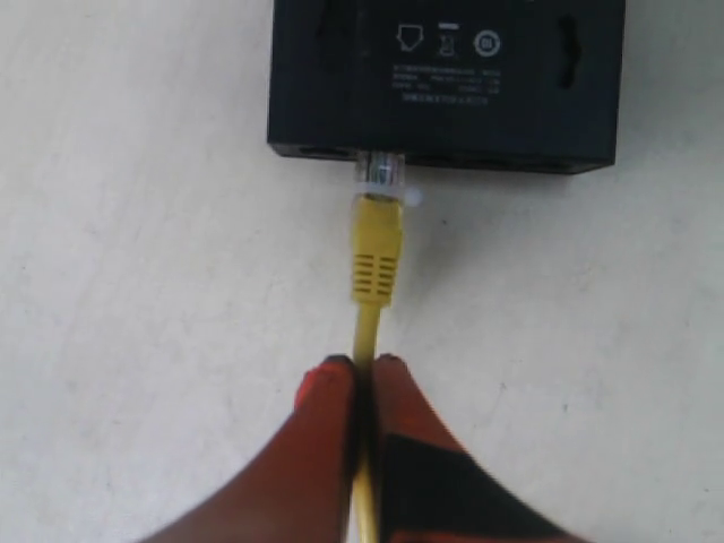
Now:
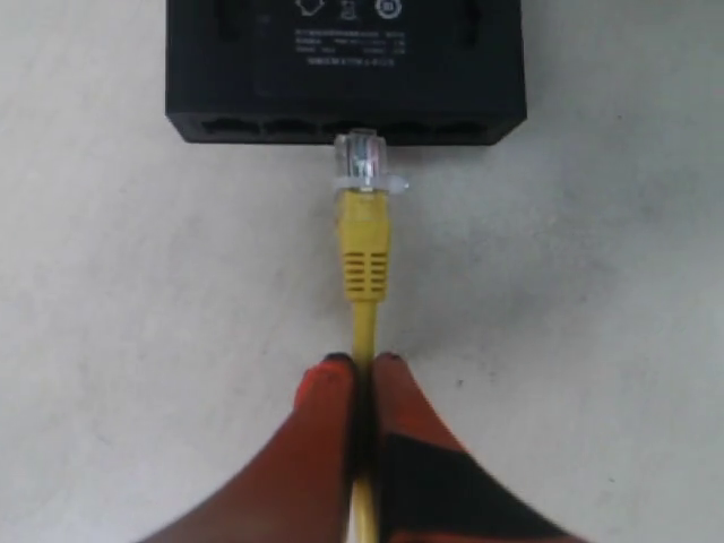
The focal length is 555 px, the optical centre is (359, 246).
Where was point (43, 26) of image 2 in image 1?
[155, 86]
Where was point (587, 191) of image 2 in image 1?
[688, 213]
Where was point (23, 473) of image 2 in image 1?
[180, 494]
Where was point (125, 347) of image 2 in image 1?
[256, 383]
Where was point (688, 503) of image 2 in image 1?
out of view
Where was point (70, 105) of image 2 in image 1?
[188, 163]
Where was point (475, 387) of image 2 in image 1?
[577, 407]
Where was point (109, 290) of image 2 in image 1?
[238, 332]
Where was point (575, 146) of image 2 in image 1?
[675, 168]
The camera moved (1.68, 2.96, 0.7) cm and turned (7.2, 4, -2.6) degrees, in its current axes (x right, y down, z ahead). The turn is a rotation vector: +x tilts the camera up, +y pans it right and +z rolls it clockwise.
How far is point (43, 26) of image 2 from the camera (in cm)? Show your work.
Match in image 1: (155, 86)
Lens distortion: small
Without the rotation = (155, 86) rotated by (-7.2, -4, 2.6) degrees = (122, 146)
Parallax in y = 146 - 26 = 120 px
Pixels from centre = 146 - 246 = -100 px
Depth = (focal length × move down - pixels from centre × move ahead) / parallax = (555 × 2.96 - (-100) × 0.7) / 120 = (1642.8 - (-70)) / 120 = 1712.8 / 120 = 14.3 cm
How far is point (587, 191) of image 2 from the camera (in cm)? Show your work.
Match in image 1: (688, 213)
Lens distortion: small
Without the rotation = (688, 213) rotated by (-7.2, -4, 2.6) degrees = (638, 296)
Parallax in y = 296 - 191 = 105 px
Pixels from centre = 296 - 246 = 50 px
Depth = (focal length × move down - pixels from centre × move ahead) / parallax = (555 × 2.96 - 50 × 0.7) / 105 = (1642.8 - 35) / 105 = 1607.8 / 105 = 15.3 cm
